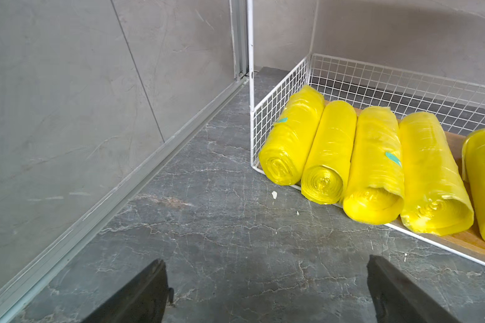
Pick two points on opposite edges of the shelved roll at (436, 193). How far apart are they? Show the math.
Physical size ≈ 13.1 cm
Edges: (435, 117), (437, 235)
Apparent size = √((437 - 435)² + (235 - 117)²) = 118 px
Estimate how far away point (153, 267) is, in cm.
8.7
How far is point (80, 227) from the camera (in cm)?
25.7
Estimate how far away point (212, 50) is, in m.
0.45
